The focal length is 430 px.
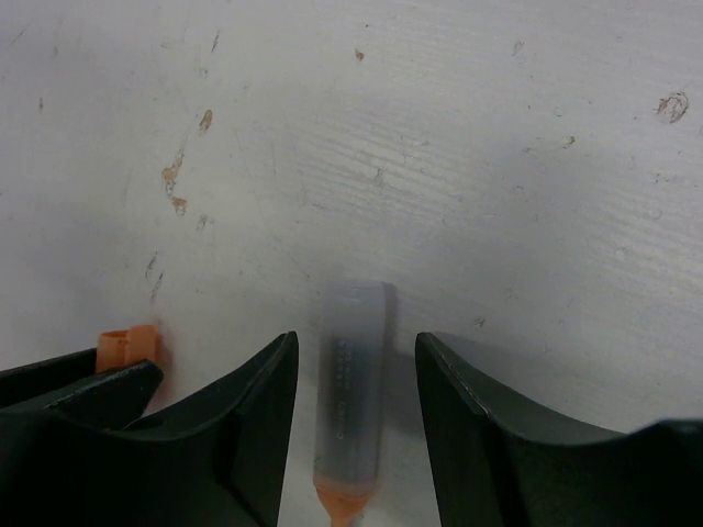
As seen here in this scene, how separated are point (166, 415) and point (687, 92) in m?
0.150

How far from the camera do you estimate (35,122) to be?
0.711 ft

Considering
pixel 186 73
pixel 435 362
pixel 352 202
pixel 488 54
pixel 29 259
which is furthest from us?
pixel 29 259

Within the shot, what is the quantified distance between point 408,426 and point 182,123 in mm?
153

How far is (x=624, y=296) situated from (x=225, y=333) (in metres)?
0.148

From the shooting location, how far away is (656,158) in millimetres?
121

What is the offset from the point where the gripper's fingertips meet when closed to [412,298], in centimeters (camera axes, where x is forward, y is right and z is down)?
(0.2, 2.0, -0.8)

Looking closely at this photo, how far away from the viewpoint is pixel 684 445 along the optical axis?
0.033 metres

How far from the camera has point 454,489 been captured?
93 millimetres

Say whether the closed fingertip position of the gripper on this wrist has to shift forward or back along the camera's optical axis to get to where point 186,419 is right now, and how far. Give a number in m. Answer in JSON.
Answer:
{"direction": "back", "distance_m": 0.075}

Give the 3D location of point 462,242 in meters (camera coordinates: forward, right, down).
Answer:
(0.143, 0.034, -0.009)

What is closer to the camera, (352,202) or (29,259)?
(352,202)

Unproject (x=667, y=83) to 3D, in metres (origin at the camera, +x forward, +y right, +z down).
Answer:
(0.118, 0.085, -0.052)

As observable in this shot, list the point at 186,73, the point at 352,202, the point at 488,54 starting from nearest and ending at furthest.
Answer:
the point at 488,54 < the point at 352,202 < the point at 186,73

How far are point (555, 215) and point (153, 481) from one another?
125mm

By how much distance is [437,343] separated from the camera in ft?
0.419

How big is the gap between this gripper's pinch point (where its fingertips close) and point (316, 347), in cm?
2.7

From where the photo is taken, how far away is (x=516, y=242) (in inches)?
5.38

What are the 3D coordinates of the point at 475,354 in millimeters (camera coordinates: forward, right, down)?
(145, 38, 28)

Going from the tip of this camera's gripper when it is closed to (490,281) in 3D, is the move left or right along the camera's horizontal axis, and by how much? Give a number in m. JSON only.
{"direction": "right", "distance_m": 0.044}

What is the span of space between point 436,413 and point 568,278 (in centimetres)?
6.0

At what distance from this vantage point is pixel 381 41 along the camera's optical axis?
14.7 cm

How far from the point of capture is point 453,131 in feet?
0.462

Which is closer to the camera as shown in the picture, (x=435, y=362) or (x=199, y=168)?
(x=435, y=362)

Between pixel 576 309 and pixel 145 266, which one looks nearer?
pixel 576 309

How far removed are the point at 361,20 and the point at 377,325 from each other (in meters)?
0.106

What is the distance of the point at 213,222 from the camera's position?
180 mm
